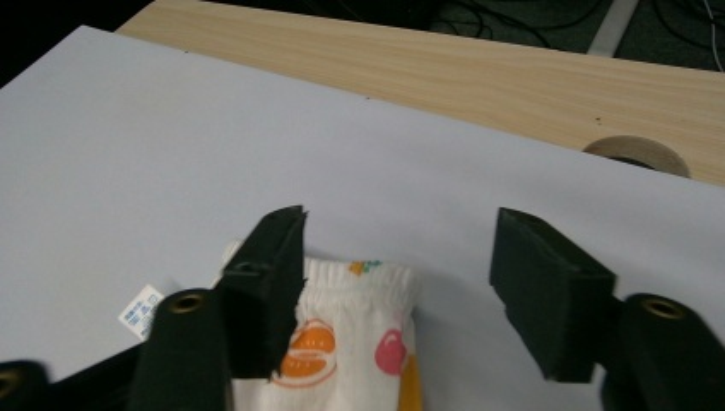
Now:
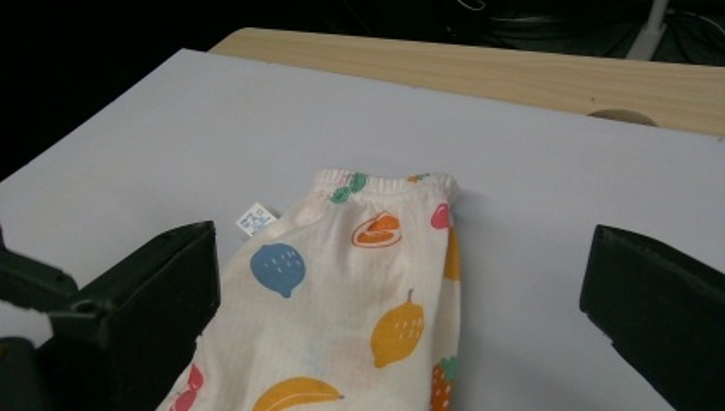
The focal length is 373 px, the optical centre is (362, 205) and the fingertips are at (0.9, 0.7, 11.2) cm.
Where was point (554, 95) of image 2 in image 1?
[548, 110]
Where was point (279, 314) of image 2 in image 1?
out of view
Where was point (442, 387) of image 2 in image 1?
out of view
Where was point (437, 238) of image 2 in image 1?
[383, 390]
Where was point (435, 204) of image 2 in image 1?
[383, 325]
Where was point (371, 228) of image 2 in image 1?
[297, 344]
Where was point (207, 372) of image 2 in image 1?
out of view
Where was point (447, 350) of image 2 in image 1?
out of view
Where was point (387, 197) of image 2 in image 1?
[320, 295]
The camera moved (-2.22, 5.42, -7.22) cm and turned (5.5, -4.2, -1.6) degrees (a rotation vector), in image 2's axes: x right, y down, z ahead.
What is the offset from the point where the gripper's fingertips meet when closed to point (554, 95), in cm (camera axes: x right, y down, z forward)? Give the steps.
Match in image 1: (548, 110)
Lens distortion: small
Corrected for the turn = (548, 110) rotated by (-5.5, 4.2, 1.6) degrees = (582, 150)
Parallax in y = 150 − 95 = 55 px
Pixels from centre = 150 − 205 = -55 px
Depth = (focal length × move down − pixels from centre × move ahead) / parallax = (373 × 5.42 − (-55) × (-7.22)) / 55 = (2021.66 − 397.1) / 55 = 1624.56 / 55 = 29.5 cm
Right of the camera ≈ 15.4 cm
Down from the camera ≈ -8.8 cm
From the fingertips = (right, down, depth) − fingertips = (15.4, -8.8, 29.5) − (0.9, 0.7, 11.2) = (14.5, -9.5, 18.3) cm
Between the fingers? no
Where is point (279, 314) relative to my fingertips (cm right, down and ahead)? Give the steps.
Match in image 1: out of view, so can't triangulate
Estimated depth ≈ 20.1 cm
Right of the camera = (x − centre x) × depth / focal length = (279 − 362) × 20.1 / 373 = -4.5 cm
Down from the camera = (y − centre y) × depth / focal length = (314 − 205) × 20.1 / 373 = 5.9 cm
From the fingertips = (right, down, depth) − fingertips = (-4.5, 5.9, 20.1) − (0.9, 0.7, 11.2) = (-5.4, 5.2, 8.9) cm
Between the fingers? no
